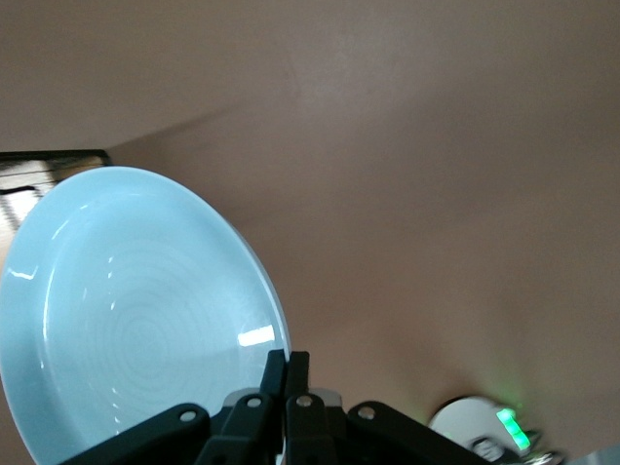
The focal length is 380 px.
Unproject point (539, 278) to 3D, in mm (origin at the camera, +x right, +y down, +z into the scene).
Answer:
(408, 81, 661)

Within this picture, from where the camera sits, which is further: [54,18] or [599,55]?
[599,55]

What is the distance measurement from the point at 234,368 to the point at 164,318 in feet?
0.14

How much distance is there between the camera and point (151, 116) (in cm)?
54.2

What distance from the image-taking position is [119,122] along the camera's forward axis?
21.27 inches

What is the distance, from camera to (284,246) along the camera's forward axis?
0.61m

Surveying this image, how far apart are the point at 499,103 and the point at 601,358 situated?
21.14 inches

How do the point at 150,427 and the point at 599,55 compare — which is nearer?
the point at 150,427

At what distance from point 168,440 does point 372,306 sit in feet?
1.88

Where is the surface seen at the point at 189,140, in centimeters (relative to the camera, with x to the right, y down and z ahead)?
(-17.7, -13.5, 55.5)

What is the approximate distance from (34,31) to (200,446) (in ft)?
2.02

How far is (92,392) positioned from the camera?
0.640ft

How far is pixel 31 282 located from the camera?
0.603 ft

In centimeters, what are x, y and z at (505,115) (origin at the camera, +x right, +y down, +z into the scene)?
(30.6, -18.3, 58.3)

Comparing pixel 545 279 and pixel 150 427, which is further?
pixel 545 279

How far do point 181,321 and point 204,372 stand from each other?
0.03 m

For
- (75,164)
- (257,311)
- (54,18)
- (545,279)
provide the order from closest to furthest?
1. (257,311)
2. (75,164)
3. (54,18)
4. (545,279)

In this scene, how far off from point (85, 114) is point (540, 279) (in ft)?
2.56

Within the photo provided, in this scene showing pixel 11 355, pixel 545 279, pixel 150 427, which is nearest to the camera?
pixel 150 427

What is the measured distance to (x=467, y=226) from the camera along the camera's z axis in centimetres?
62.5

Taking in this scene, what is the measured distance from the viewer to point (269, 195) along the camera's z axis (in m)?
0.58

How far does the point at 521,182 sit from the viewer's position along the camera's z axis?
61.3 cm

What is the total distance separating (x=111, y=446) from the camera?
96 mm
